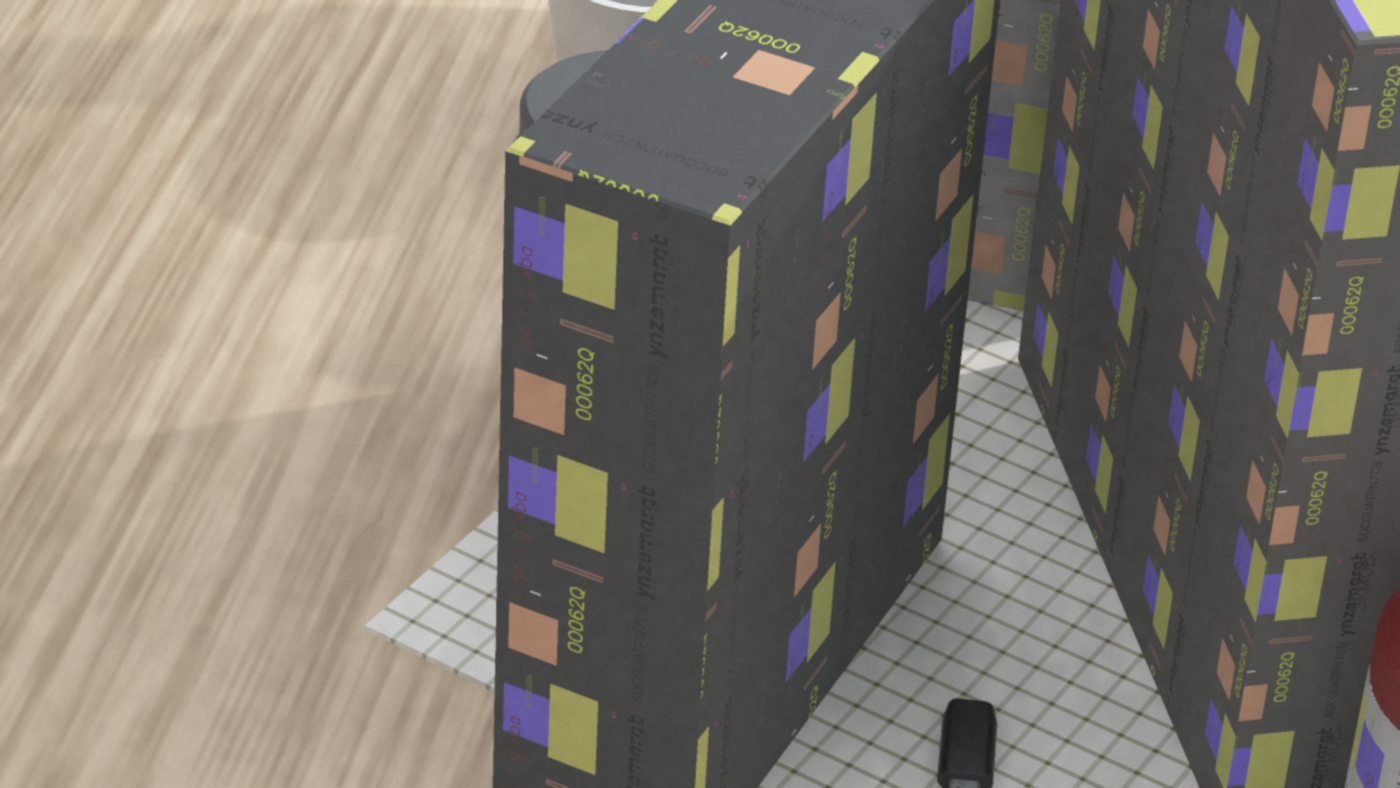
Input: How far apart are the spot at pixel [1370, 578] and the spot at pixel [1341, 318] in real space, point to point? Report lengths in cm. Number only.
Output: 8.8
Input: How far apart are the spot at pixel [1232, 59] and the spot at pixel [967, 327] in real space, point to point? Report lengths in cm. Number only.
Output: 25.5
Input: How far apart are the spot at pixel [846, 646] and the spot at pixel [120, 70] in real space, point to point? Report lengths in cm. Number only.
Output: 37.9
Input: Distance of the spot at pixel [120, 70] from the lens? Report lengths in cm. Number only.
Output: 134.0
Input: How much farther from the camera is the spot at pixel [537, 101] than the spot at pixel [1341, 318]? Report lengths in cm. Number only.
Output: 16.5
